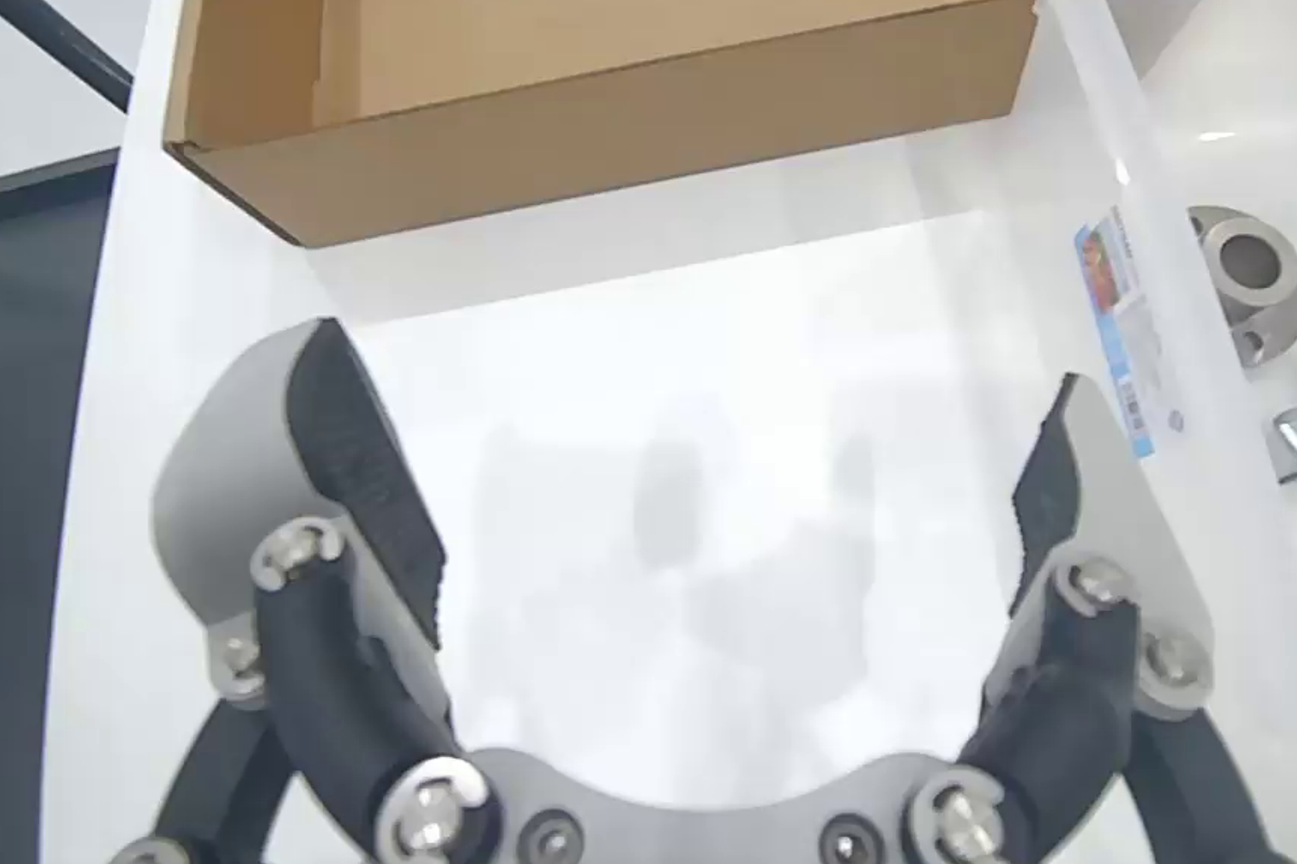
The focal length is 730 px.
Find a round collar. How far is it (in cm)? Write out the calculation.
Position in the image: (1251, 278)
Endpoints: (1234, 210), (1285, 352)
Apparent size = √((1285 − 1234)² + (352 − 210)²) = 151 px
Physical size ≈ 4.7 cm
Depth = focal length × physical size / apparent size = 730 × 4.7 / 151 = 22.7 cm
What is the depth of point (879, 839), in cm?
6.1
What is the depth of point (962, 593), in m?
0.207
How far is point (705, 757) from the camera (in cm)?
19.9
